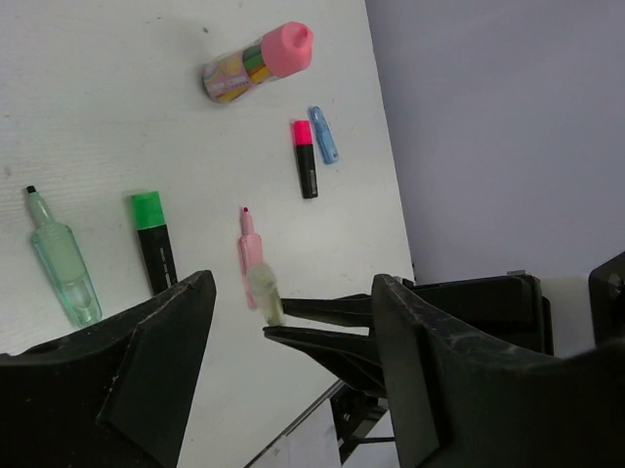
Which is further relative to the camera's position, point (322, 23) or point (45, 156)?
point (322, 23)

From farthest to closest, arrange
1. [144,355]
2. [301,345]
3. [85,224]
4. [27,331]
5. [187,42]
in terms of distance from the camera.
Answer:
[187,42] > [85,224] > [27,331] > [301,345] > [144,355]

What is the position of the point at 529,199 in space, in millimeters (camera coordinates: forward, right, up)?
(664, 392, 67)

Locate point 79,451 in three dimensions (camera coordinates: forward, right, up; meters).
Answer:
(0.069, -0.041, -0.039)

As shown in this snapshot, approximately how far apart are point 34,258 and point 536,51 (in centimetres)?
72.6

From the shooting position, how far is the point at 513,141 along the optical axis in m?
0.657

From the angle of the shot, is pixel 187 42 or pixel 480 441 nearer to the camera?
pixel 480 441

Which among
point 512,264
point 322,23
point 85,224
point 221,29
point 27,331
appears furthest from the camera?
point 512,264

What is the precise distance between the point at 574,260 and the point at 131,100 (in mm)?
707

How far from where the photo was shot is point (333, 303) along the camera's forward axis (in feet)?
0.632

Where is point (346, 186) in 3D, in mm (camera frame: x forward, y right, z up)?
(609, 65, 81)

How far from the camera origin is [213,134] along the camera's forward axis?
42.0 centimetres

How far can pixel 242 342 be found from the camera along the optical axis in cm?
43.5

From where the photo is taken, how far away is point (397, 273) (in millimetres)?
726

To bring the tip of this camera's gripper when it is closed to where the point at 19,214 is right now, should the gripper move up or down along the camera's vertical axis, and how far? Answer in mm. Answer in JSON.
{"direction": "up", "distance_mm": 34}

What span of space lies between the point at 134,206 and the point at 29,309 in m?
0.113

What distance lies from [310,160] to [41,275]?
339mm

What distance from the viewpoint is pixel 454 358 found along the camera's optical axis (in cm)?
6.7

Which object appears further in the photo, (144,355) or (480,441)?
(144,355)

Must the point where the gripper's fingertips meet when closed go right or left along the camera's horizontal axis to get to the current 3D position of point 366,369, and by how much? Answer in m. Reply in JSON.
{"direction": "right", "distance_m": 0.038}

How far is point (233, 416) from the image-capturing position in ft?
1.376

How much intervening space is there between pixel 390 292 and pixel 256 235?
33.8 cm

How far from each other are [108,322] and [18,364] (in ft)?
0.144

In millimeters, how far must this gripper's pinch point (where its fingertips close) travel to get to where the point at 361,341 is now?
59

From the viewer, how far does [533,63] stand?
61.0 cm

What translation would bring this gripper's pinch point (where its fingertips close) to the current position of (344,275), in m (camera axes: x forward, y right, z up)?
(0.442, 0.065, -0.041)

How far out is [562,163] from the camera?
0.621m
